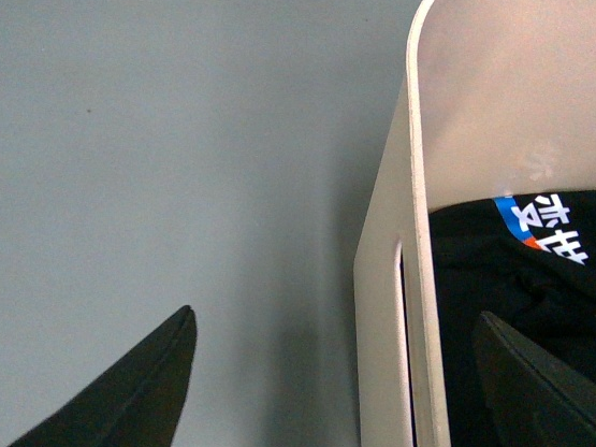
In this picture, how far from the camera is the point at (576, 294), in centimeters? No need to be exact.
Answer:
29
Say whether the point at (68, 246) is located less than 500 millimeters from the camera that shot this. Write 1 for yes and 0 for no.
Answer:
1
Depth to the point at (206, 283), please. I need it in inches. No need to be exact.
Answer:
13
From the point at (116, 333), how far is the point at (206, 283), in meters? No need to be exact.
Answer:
0.08
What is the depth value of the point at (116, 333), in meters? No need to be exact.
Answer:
0.32
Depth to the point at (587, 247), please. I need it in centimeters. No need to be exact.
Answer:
30
